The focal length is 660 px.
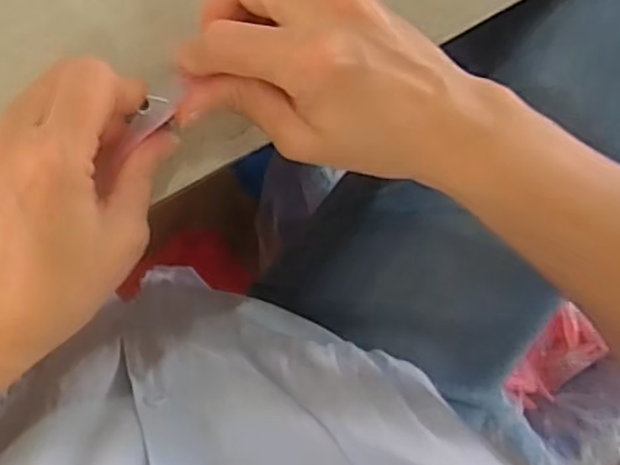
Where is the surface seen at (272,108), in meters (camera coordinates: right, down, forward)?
(-0.017, -0.050, 0.262)

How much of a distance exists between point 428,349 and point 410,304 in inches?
1.13

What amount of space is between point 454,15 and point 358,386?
0.181 metres

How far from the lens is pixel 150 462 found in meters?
0.262

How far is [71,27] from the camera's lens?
10.80 inches

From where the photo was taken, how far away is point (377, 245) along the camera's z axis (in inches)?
16.82

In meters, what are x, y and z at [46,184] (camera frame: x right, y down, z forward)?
(-0.090, -0.016, 0.209)

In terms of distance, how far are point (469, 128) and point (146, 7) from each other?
0.480ft

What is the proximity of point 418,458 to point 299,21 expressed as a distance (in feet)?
0.521

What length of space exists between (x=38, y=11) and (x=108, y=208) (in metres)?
0.103

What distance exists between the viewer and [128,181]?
0.834 ft

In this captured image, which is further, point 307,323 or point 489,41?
point 307,323

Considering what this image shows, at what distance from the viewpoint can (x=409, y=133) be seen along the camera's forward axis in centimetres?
26.0

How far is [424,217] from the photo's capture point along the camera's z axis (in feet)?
1.345

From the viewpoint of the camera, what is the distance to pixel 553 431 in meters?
0.801

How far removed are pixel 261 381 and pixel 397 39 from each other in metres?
0.162

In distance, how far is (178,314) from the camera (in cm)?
41.1

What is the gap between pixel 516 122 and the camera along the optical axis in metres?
0.270

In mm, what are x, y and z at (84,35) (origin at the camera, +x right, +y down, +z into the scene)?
(-101, -89, 276)
